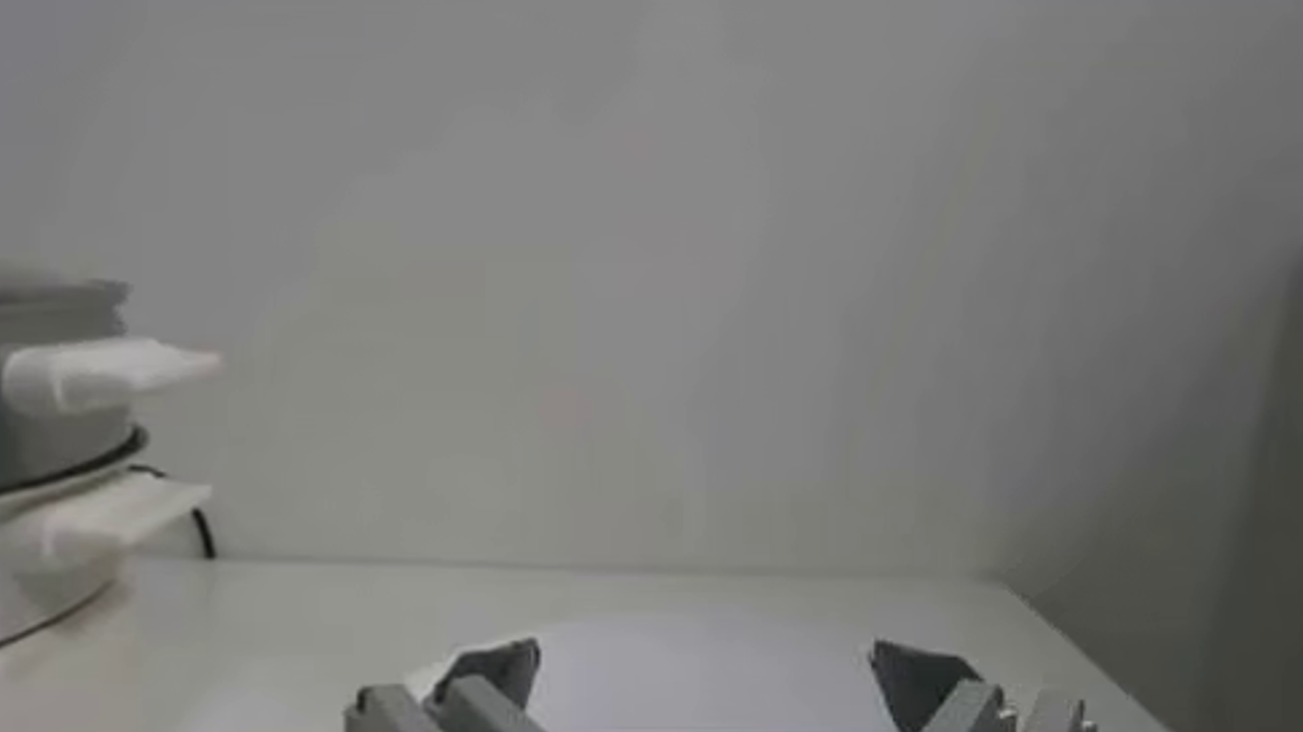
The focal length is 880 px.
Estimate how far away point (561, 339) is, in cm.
66.4
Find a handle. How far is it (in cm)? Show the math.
Position in the image: (81, 376)
Edge pixels: (4, 385), (217, 363)
Size in pixels = √((217 − 4)² + (385 − 363)²) = 214 px
Real size ≈ 8.5 cm
Distance = focal length × real size / size in pixels = 880 × 8.5 / 214 = 35.0 cm
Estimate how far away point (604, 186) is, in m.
0.64
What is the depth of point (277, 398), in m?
0.67
